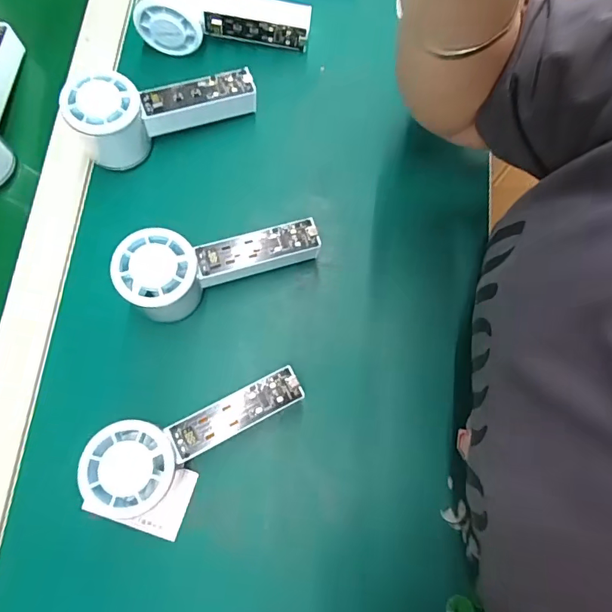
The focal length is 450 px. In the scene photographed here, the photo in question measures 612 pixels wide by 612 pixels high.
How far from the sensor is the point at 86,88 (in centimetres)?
34.6

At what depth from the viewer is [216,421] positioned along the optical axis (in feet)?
1.035

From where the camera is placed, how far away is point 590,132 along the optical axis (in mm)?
247

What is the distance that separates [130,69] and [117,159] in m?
0.124

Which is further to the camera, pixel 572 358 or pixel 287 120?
pixel 287 120

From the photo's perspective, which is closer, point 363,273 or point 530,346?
point 530,346

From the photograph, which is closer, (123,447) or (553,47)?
(553,47)

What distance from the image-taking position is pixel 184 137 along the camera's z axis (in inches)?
15.82

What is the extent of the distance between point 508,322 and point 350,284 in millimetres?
157

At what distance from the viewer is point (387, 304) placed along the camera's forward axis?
389 millimetres

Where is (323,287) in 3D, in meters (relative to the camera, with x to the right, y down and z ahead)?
(0.015, -0.016, 0.385)

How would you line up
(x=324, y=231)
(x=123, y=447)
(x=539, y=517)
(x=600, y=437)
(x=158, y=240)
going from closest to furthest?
(x=600, y=437)
(x=539, y=517)
(x=123, y=447)
(x=158, y=240)
(x=324, y=231)

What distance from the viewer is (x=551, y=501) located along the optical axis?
211 millimetres

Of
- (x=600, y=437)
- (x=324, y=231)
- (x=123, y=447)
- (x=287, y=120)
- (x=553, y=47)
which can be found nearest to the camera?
(x=600, y=437)

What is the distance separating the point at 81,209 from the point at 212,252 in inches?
6.03

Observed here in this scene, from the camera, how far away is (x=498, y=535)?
9.56 inches

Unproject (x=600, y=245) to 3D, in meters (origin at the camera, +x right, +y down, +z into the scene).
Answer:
(0.141, -0.029, 0.218)

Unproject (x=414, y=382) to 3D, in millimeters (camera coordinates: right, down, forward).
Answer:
(92, 65, 385)

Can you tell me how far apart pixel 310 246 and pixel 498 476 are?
0.663 ft

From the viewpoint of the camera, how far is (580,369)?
20.4 centimetres

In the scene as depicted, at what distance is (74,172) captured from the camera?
38.7 centimetres

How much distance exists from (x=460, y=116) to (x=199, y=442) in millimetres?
290

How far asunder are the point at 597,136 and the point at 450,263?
15.6 centimetres
